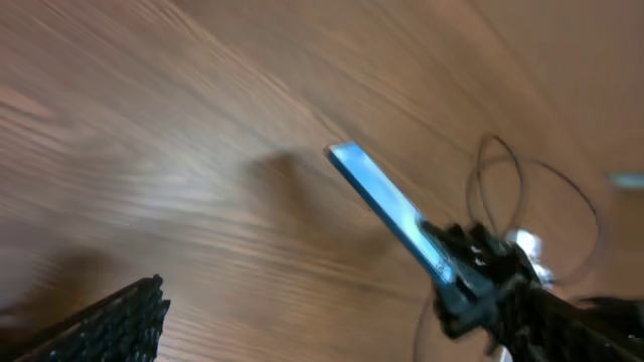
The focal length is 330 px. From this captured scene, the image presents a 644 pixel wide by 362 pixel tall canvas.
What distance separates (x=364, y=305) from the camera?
478mm

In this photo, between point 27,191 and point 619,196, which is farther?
point 619,196

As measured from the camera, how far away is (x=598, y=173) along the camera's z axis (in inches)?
35.01

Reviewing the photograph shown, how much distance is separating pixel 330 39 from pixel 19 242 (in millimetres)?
411

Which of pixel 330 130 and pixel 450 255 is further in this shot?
pixel 330 130

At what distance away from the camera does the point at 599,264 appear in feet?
2.874

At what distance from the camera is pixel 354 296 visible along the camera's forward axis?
0.470m

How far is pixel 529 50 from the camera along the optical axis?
0.659m

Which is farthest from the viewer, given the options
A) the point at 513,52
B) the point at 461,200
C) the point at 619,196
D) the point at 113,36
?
the point at 619,196

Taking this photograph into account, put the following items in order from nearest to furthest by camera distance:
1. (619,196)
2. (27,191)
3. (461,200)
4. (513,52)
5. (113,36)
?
1. (27,191)
2. (113,36)
3. (461,200)
4. (513,52)
5. (619,196)

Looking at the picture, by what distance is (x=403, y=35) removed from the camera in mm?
523

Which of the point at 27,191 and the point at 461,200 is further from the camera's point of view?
the point at 461,200

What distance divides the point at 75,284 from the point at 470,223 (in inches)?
23.16

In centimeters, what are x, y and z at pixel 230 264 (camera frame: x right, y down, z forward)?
(-10.7, 9.7, 38.0)

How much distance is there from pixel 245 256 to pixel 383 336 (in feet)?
0.853

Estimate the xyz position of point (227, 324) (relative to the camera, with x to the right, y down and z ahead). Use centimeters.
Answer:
(-11.1, 16.6, 37.9)

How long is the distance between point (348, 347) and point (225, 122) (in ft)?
1.150

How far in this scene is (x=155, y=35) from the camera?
0.342 meters

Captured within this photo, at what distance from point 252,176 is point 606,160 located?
0.960m

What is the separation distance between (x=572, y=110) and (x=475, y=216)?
0.399m

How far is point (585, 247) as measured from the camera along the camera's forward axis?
84.8 cm

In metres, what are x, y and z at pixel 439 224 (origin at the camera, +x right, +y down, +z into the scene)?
(0.199, 0.074, 0.561)

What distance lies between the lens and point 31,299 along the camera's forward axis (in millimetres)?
291
